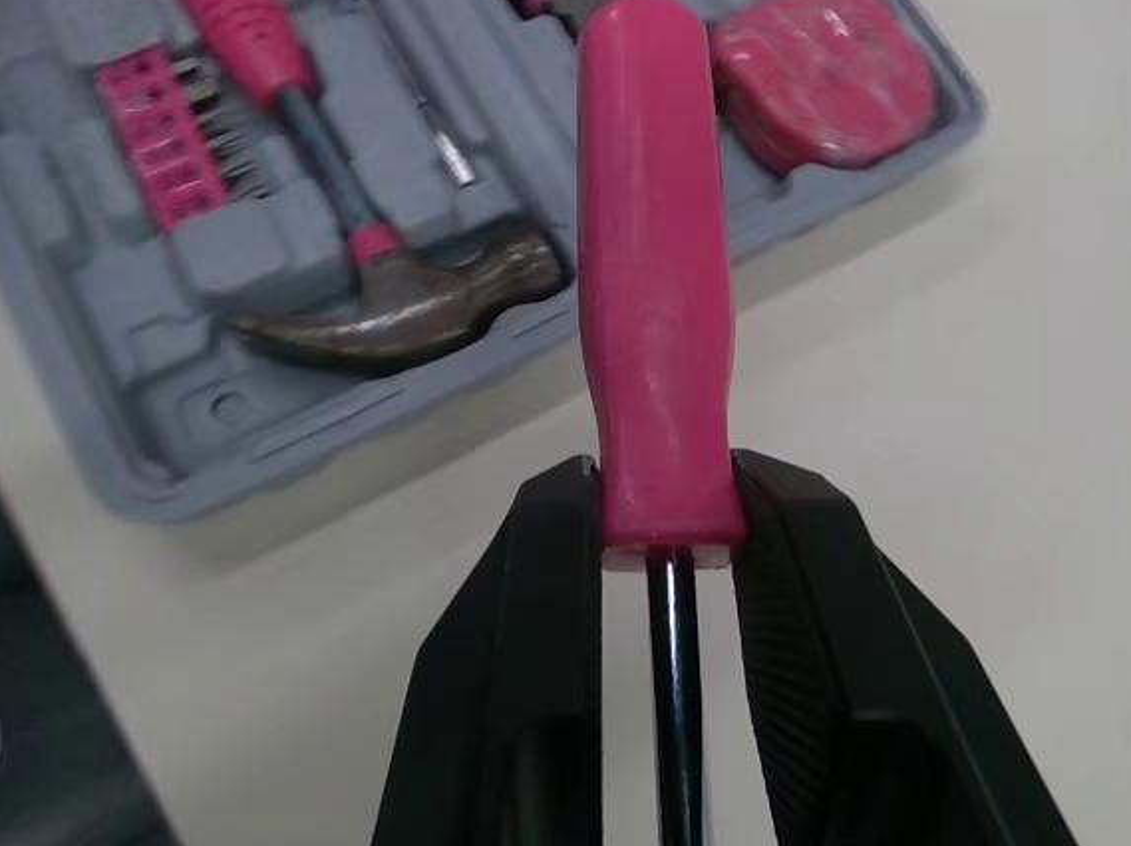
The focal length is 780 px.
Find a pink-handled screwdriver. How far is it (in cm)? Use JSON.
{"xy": [652, 322], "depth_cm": 9.3}
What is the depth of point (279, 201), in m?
0.175
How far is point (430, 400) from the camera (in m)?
0.165
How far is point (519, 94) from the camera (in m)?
0.192
